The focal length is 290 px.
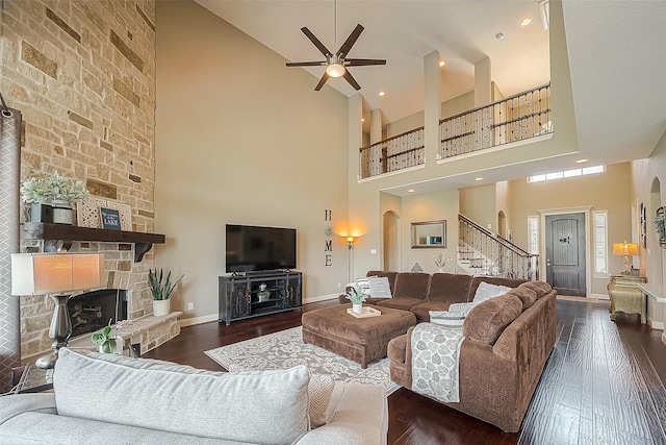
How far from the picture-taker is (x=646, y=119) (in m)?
3.25

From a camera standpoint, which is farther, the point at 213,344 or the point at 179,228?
the point at 179,228

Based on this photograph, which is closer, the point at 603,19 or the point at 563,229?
the point at 603,19

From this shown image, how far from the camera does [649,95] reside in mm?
2736

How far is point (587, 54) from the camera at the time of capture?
2203 mm

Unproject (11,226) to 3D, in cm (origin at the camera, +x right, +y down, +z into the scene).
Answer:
(-264, 3, 237)

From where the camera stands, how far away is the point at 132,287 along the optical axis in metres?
3.72

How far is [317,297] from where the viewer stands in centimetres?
677

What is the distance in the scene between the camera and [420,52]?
629 cm

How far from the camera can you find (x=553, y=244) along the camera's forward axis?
7.99 m

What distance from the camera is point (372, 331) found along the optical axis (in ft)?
10.2

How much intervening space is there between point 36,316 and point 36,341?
22cm

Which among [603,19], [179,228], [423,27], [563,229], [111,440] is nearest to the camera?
[111,440]

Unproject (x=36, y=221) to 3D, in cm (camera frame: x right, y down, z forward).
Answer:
(-248, -1, 242)

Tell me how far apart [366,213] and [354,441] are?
6676 millimetres

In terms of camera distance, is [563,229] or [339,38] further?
[563,229]

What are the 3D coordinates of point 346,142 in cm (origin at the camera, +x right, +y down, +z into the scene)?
(35, -217, 781)

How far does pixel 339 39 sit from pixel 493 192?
17.1 feet

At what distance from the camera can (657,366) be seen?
3.16 m

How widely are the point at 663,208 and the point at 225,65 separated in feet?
23.2

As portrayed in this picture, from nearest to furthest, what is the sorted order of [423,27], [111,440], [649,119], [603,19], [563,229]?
[111,440] → [603,19] → [649,119] → [423,27] → [563,229]

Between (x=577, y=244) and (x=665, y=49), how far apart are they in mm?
7077

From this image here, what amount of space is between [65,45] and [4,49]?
0.60 m
